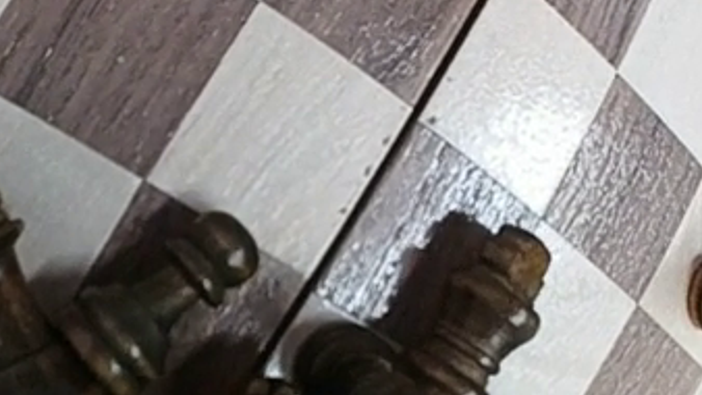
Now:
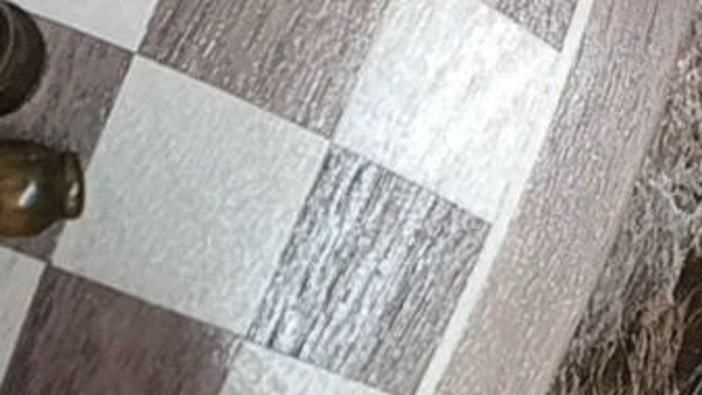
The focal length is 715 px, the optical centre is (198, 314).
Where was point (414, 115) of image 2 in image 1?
out of view
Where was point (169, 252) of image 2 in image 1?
out of view
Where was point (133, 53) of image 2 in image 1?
out of view
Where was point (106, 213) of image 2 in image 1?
out of view
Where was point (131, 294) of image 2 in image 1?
out of view
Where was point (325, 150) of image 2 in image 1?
out of view
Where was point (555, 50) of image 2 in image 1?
out of view
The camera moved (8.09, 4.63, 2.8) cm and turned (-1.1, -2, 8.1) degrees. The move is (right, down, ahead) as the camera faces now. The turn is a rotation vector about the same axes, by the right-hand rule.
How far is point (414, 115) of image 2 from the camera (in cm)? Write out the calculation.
In image 1: out of view, so can't triangulate
Depth ~ 9.8 cm
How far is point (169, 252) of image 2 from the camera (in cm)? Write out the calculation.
In image 1: out of view, so can't triangulate
Depth ~ 9.7 cm
